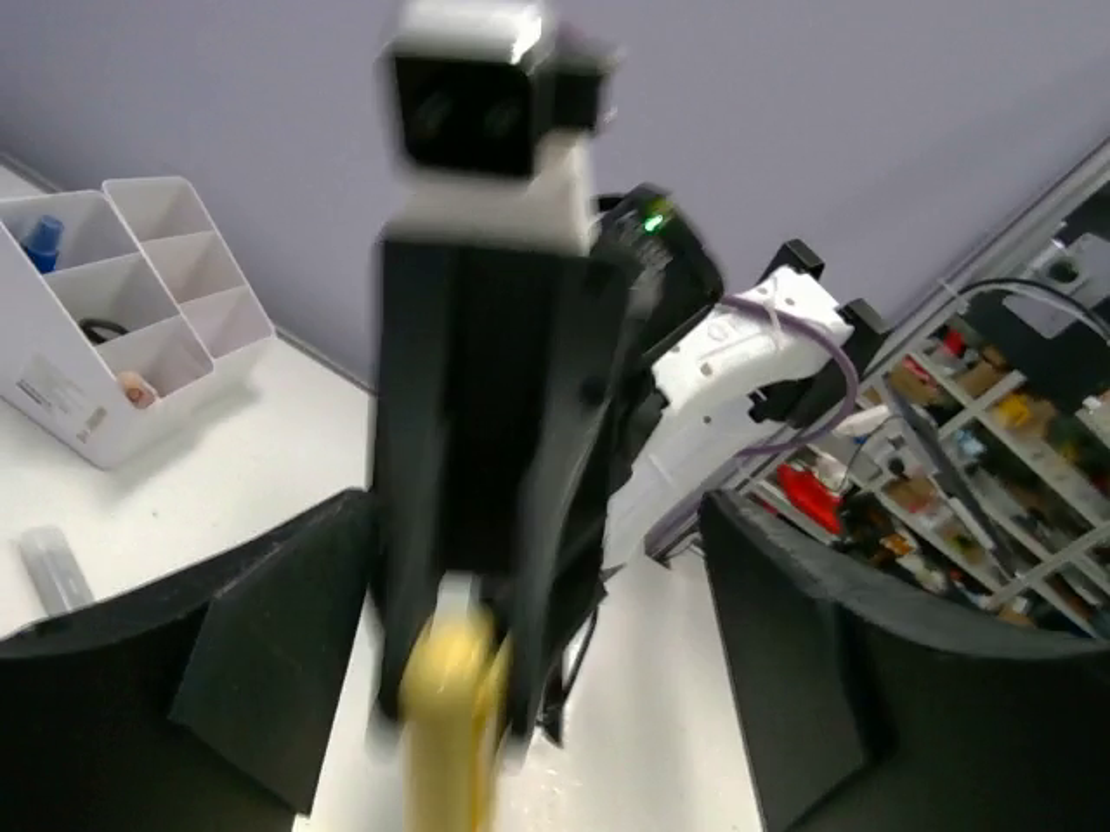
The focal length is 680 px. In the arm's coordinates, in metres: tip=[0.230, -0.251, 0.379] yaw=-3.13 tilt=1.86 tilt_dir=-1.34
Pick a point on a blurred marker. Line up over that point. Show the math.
Blurred marker: pixel (448, 711)
Where the gripper would land: (519, 515)
Offset right in the image: about 0.000 m
Offset up in the image: about -0.039 m
Image right, in the arm's axes = (cos(yaw), sin(yaw)) = (cos(-3.13), sin(-3.13)) = (-1.000, -0.012)
Image up, in the arm's axes = (-sin(yaw), cos(yaw)) = (0.012, -1.000)
Move = offset right * image right + offset up * image up = 0.000 * (-1.000, -0.012) + (-0.039) * (0.012, -1.000) = (0.000, 0.039) m
New position = tip + move = (0.230, -0.251) + (0.000, 0.039) = (0.230, -0.212) m
Length of the move = sqrt(0.000^2 + 0.039^2) = 0.039 m
Lined up before moving (within 0.02 m)? 0.039 >= 0.02, so no
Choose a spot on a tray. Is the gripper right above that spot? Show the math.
Tray: pixel (122, 373)
Where the gripper would land: (519, 515)
Offset right in the image: about -0.172 m
Offset up in the image: about 0.304 m
Image right, in the arm's axes = (cos(yaw), sin(yaw)) = (cos(-3.13), sin(-3.13)) = (-1.000, -0.012)
Image up, in the arm's axes = (-sin(yaw), cos(yaw)) = (0.012, -1.000)
Move = offset right * image right + offset up * image up = -0.172 * (-1.000, -0.012) + 0.304 * (0.012, -1.000) = (0.176, -0.302) m
New position = tip + move = (0.230, -0.251) + (0.176, -0.302) = (0.406, -0.553) m
Length of the move = sqrt(0.176^2 + (-0.302)^2) = 0.350 m
Lined up (within 0.02 m)? 0.350 >= 0.02, so no
